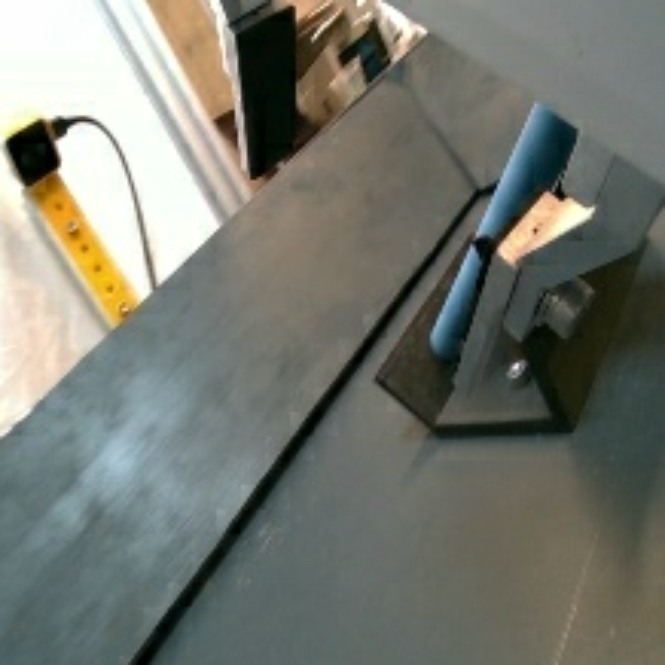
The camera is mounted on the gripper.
Which is closer to the camera if you compare the spot at column 144, row 584 and the spot at column 135, row 382?
Answer:
the spot at column 144, row 584
From the camera, how far is the spot at column 166, row 562? Round it.
Answer:
33 cm
How far off is the spot at column 83, row 294 from the spot at column 13, row 395? Round it.
Answer:
11 cm
Give me the range from the camera to the spot at column 312, row 282. Round it.
Answer:
47 cm
How far does the spot at column 13, row 395 lie from the point of view of this shot? Round it.
Answer:
46 cm
Work out how far the spot at column 648, row 498 is from the camera's viewpoint. Round it.
Answer:
16 cm
